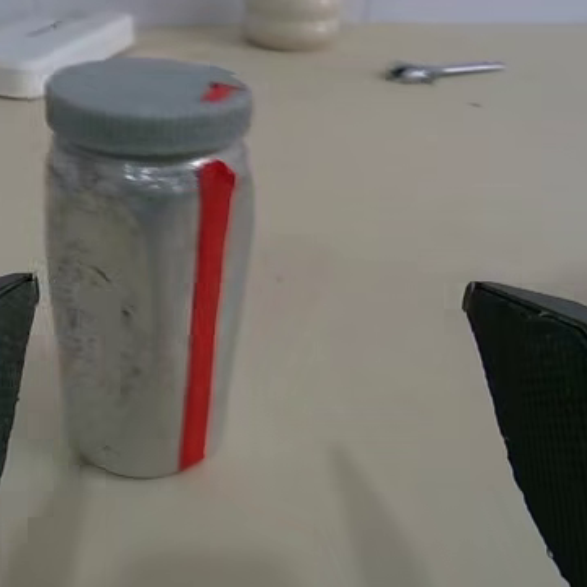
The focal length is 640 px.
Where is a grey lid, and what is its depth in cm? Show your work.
Position in the image: (148, 104)
Edges: (46, 108), (251, 108)
Size in pixels = 251 - 46 = 205 px
Physical size ≈ 4.6 cm
Depth = focal length * physical size / size in pixels = 640 * 4.6 / 205 = 14.4 cm
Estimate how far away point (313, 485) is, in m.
0.19
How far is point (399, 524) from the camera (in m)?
0.18
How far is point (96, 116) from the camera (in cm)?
13.7
